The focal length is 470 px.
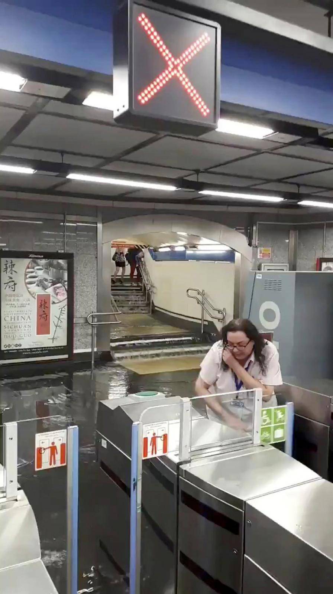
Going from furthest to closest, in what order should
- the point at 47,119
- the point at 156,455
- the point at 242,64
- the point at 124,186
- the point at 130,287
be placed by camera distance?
the point at 130,287 → the point at 124,186 → the point at 47,119 → the point at 242,64 → the point at 156,455

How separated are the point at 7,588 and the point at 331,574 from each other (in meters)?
0.90

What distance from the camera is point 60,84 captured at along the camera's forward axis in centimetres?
218

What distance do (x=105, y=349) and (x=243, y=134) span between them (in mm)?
5269

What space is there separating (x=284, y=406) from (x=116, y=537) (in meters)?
1.29

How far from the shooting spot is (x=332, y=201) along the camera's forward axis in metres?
7.37

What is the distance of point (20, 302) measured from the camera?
22.8 ft

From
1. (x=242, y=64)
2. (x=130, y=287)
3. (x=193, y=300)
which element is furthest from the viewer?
(x=130, y=287)

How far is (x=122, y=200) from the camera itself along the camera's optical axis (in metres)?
7.76

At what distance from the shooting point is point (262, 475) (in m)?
1.72

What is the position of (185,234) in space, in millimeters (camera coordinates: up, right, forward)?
(1239, 381, 9289)

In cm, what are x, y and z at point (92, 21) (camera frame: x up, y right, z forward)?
(120, -32, 204)

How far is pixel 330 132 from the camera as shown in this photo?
11.6ft

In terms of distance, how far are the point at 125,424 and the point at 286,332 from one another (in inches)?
83.9

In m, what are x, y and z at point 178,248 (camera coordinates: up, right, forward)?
(1.27, 0.32, 12.26)

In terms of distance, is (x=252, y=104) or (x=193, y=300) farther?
(x=193, y=300)

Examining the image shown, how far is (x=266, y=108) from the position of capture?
2.60 meters

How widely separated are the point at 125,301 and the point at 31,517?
12153 millimetres

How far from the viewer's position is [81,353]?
7.79 metres

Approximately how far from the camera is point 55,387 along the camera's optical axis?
6.20m

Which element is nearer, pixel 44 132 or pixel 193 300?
pixel 44 132

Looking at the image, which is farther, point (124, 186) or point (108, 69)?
point (124, 186)

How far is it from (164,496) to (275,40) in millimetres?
2151
